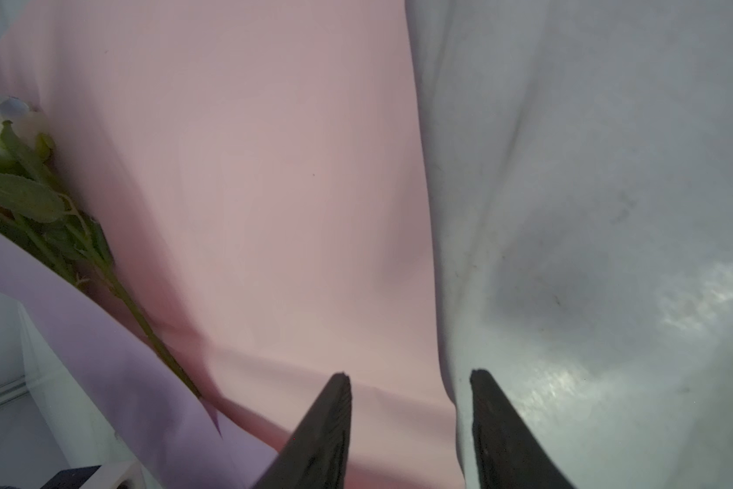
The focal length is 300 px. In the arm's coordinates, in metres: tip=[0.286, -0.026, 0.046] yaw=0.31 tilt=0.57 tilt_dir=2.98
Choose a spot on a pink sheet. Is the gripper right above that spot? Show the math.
Pink sheet: at (221, 87)
Spot straight below the gripper: (443, 331)
Offset right in the picture ≈ -0.123 m
Offset up in the picture ≈ 0.098 m
Picture right, in the arm's axes = (cos(yaw), sin(yaw)) = (cos(0.31), sin(0.31)) = (0.952, 0.305)
Picture up, in the arm's axes = (-sin(yaw), cos(yaw)) = (-0.305, 0.952)
Move = offset right * picture right + offset up * picture up = -0.123 * (0.952, 0.305) + 0.098 * (-0.305, 0.952) = (-0.147, 0.056) m
Target = tip + move = (0.286, -0.026) + (-0.147, 0.056) = (0.139, 0.030) m
Length of the move = sqrt((-0.147)^2 + 0.056^2) = 0.157 m
Lined up (within 0.02 m)? 0.157 >= 0.02, so no
